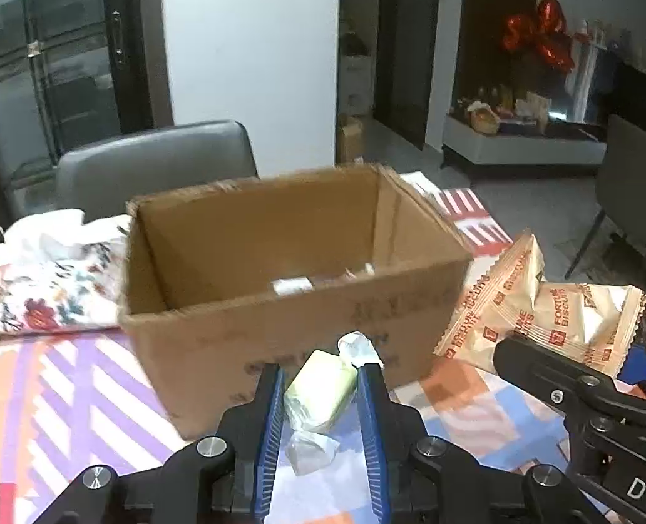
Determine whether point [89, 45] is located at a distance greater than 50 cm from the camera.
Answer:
yes
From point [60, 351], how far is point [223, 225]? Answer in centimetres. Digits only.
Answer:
24.2
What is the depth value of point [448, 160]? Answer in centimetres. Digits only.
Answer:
255.5
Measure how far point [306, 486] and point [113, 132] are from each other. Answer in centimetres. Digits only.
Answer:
143.3
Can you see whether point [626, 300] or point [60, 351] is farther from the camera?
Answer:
point [60, 351]
